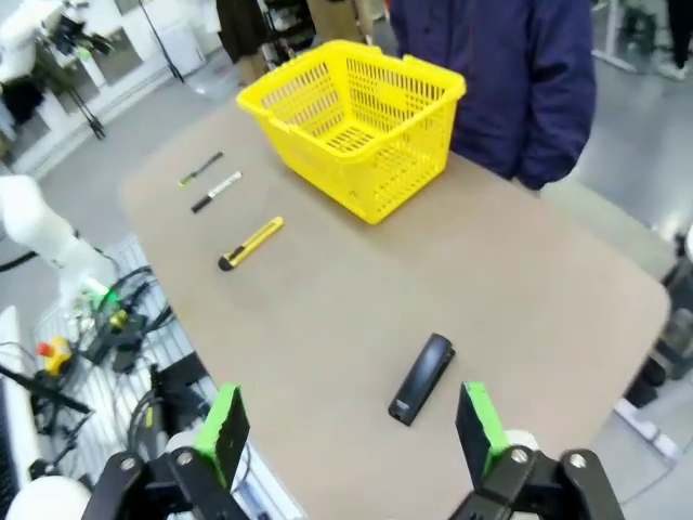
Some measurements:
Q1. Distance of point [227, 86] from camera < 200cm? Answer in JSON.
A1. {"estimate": false}

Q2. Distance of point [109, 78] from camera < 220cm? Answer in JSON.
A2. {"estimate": false}

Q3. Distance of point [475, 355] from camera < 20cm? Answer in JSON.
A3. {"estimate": false}

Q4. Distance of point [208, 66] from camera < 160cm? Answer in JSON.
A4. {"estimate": false}

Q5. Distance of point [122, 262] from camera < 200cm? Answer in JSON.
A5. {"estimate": true}

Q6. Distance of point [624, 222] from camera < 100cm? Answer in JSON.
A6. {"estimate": false}

